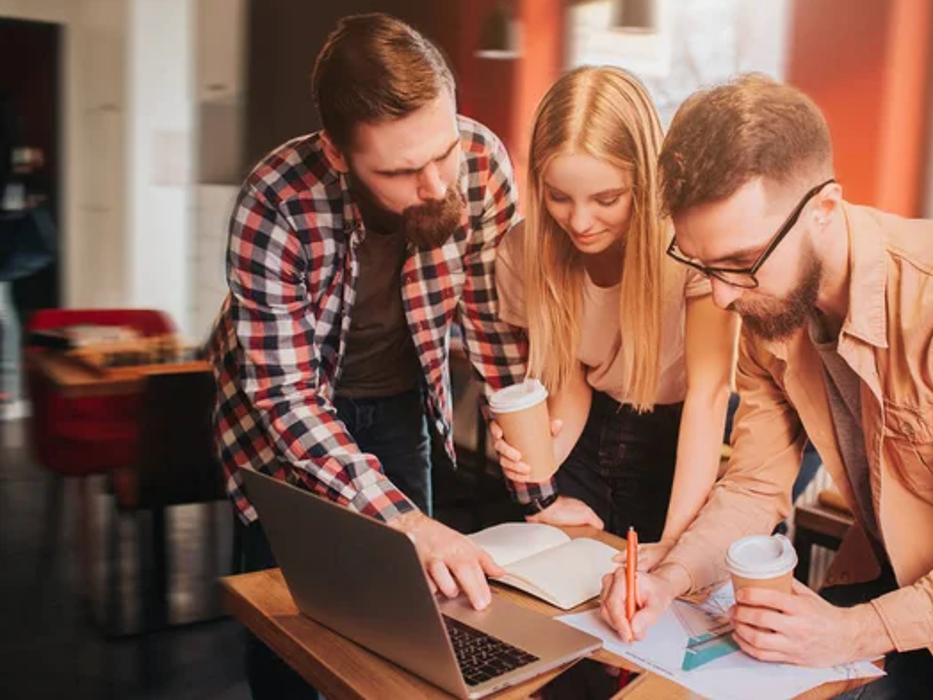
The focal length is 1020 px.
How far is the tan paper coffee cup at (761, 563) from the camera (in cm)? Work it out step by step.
Endpoints: (726, 563), (797, 563)
Real size ≈ 8.9 cm
Size in pixels = 797 − 726 = 71 px
Distance = focal length × real size ÷ size in pixels = 1020 × 8.9 ÷ 71 = 127.9 cm
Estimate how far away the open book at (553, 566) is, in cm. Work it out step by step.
Endpoints: (469, 535), (600, 593)
Real size ≈ 22.2 cm
Size in pixels = √((600 − 469)² + (593 − 535)²) = 143 px
Distance = focal length × real size ÷ size in pixels = 1020 × 22.2 ÷ 143 = 158.3 cm
